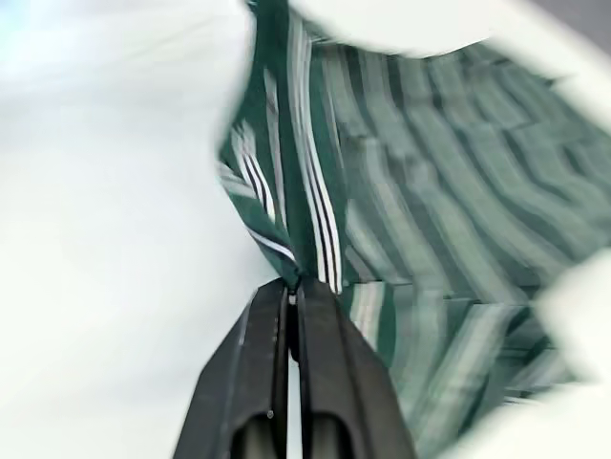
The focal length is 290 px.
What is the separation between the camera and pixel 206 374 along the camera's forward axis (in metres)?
0.060

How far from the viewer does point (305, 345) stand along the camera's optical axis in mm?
63

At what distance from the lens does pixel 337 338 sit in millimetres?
64

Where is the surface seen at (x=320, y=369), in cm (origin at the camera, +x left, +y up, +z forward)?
(-0.3, -2.4, 5.9)

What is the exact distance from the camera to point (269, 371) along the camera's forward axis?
59 millimetres

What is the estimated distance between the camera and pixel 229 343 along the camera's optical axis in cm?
6.5

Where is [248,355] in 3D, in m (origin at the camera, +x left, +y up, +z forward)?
(0.012, -0.022, 0.061)

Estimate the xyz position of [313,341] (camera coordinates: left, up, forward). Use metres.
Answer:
(-0.002, -0.020, 0.063)

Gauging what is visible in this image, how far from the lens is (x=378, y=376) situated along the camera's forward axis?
6.0 cm

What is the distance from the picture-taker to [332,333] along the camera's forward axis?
0.215 feet

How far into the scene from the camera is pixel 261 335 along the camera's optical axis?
65mm

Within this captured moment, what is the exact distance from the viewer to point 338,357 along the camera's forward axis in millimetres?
61
